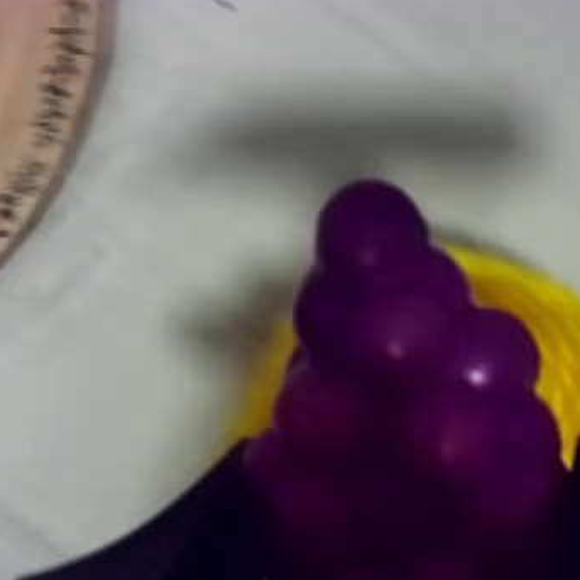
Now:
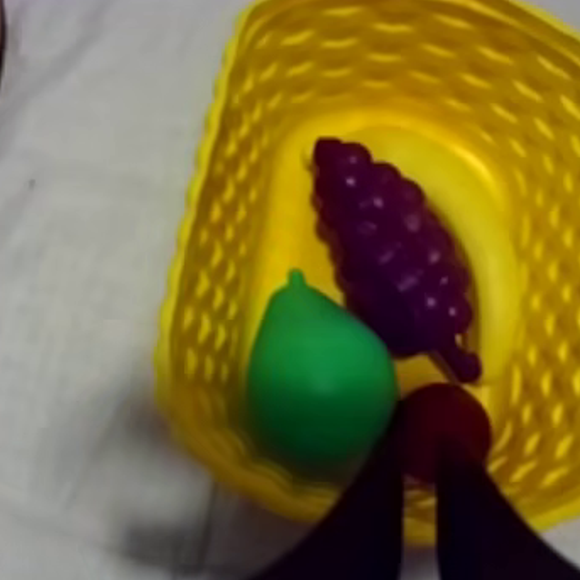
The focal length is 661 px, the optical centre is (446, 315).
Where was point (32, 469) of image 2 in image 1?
[59, 507]
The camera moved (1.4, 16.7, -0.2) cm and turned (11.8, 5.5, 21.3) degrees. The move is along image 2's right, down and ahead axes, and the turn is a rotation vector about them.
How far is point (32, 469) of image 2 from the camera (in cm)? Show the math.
Same point in image 1: (59, 507)
Lens distortion: too large to triangulate
Depth ≈ 25.3 cm
